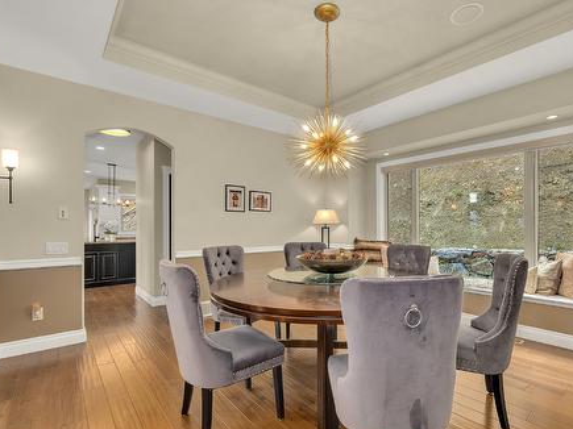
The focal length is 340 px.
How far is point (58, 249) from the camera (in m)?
3.314
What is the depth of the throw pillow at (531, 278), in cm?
353.9
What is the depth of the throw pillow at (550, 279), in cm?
346.3
